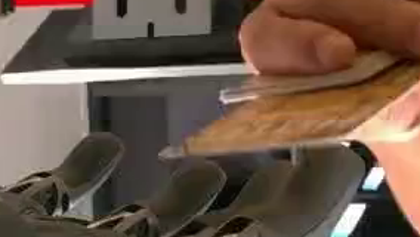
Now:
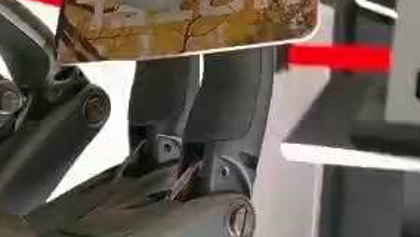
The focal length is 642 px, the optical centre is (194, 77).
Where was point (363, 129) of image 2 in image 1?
[74, 50]
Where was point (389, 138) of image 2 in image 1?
[96, 55]
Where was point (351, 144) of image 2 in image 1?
[64, 64]
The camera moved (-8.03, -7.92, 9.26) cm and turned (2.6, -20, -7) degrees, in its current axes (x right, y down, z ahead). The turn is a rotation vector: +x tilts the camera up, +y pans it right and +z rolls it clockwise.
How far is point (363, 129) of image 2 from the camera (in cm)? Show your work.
In image 1: (74, 50)
Lens distortion: small
With the camera's turn undone = (74, 50) rotated by (-2.6, 20, 7) degrees = (302, 79)
Disparity in x = 302 - 363 = -61 px
Pixels from centre = 302 - 194 = 108 px
Depth = (focal length * move right - pixels from centre * move ahead) / disparity = (642 * (-8.03) - 108 * 9.26) / (-61) = (-5155.26 - 1000.08) / (-61) = -6155.34 / (-61) = 100.9 cm
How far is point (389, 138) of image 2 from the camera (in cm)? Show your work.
In image 1: (96, 55)
Lens distortion: small
With the camera's turn undone = (96, 55) rotated by (-2.6, 20, 7) degrees = (324, 86)
Disparity in x = 324 - 389 = -65 px
Pixels from centre = 324 - 194 = 130 px
Depth = (focal length * move right - pixels from centre * move ahead) / disparity = (642 * (-8.03) - 130 * 9.26) / (-65) = (-5155.26 - 1203.8) / (-65) = -6359.06 / (-65) = 97.8 cm
